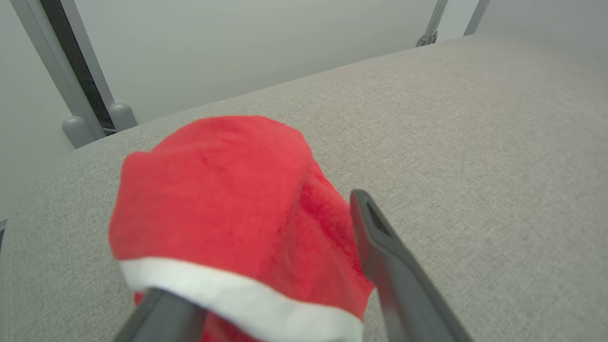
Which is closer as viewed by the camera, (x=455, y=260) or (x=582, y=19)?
(x=455, y=260)

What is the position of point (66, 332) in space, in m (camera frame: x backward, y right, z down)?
(-0.163, -0.154, 0.104)

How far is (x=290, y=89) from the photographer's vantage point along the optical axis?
0.389 meters

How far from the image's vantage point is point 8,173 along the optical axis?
17.77 inches

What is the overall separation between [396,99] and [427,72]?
122 mm

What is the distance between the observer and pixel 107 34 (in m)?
0.440

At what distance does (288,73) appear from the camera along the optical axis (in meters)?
0.743

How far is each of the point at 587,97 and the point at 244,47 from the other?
0.630m

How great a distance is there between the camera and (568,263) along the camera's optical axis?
0.701 ft

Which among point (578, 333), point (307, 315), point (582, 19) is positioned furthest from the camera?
point (582, 19)

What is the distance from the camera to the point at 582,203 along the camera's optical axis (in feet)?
0.858

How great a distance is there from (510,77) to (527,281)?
1.227 feet

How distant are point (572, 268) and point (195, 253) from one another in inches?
11.21

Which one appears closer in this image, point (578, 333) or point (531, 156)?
point (578, 333)

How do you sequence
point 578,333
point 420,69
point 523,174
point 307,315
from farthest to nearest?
point 420,69, point 523,174, point 578,333, point 307,315

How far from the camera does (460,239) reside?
0.218 m

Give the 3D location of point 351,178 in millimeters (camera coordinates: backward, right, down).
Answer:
(-255, 43, 8)

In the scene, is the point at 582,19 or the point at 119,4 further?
the point at 582,19

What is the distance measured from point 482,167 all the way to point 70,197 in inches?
15.50

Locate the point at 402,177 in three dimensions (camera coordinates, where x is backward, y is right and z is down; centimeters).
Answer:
(-26.0, 9.1, 0.6)

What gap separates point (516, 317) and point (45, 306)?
1.065 ft

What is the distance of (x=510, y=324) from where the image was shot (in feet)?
0.582

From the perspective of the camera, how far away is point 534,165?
0.953ft
